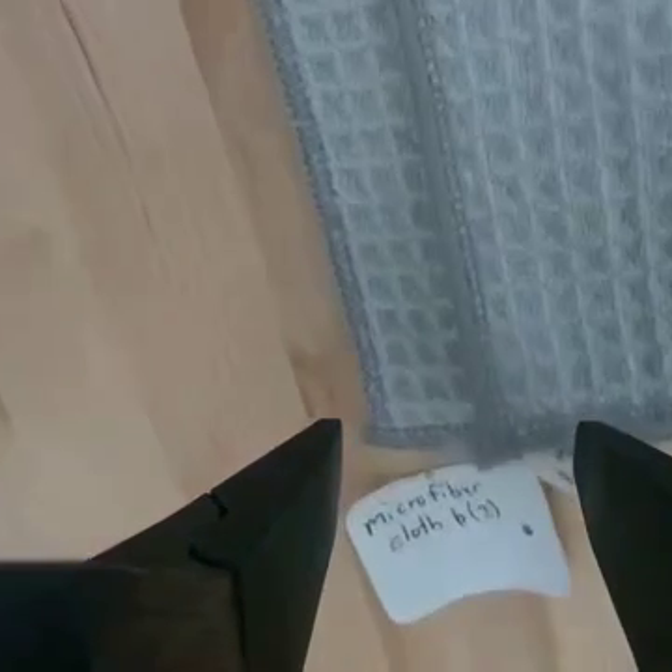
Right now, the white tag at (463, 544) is 2.1 inches from the gripper tips.
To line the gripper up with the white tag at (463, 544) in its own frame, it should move 0.1 inches right and 1.8 inches down.
